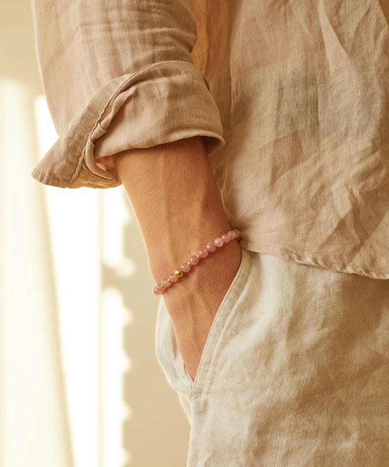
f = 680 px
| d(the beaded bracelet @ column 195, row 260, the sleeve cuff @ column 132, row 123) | 4.0 in |
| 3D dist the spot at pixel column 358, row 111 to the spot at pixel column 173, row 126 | 4.9 in |
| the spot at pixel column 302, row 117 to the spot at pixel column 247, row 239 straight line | 3.6 in |
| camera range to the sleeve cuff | 17.7 in |
